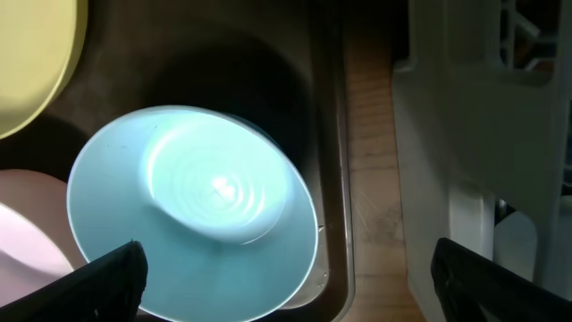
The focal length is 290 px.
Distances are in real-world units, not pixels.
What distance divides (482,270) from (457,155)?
0.142 feet

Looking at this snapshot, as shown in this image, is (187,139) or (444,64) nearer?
(444,64)

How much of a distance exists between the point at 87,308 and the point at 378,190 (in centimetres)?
15.1

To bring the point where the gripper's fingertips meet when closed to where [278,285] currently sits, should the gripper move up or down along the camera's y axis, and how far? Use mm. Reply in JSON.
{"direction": "down", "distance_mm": 31}

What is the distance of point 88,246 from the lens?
0.144 meters

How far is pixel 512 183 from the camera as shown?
0.076m

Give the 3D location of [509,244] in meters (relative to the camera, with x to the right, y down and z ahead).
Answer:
(0.128, 0.048, 0.162)

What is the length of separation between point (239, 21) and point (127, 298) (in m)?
0.129

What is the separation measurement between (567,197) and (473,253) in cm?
2.6

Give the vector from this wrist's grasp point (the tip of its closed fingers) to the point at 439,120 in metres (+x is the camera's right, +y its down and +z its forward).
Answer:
(0.059, -0.050, 0.014)

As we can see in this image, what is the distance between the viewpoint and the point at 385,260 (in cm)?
19.4

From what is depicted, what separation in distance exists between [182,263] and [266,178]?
74 millimetres

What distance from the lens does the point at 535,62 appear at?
0.129m

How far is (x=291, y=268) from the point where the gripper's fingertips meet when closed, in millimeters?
59

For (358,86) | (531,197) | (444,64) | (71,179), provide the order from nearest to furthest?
(531,197), (444,64), (71,179), (358,86)

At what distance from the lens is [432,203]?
0.131m

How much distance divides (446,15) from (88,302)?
13.0 centimetres

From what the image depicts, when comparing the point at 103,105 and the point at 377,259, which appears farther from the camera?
the point at 377,259

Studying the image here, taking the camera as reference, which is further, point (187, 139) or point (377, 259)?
point (377, 259)

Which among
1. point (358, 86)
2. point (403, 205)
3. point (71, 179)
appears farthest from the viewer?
point (403, 205)

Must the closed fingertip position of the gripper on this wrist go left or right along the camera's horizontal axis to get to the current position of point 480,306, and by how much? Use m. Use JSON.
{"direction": "right", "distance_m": 0.051}

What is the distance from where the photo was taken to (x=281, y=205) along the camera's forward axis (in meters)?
0.175

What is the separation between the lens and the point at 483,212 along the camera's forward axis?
0.104m

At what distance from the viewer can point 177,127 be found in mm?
163

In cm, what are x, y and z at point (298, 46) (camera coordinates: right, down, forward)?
(0.8, -5.8, 14.9)

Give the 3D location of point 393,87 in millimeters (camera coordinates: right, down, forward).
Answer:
(58, -38, 152)

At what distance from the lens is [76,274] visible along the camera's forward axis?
70mm
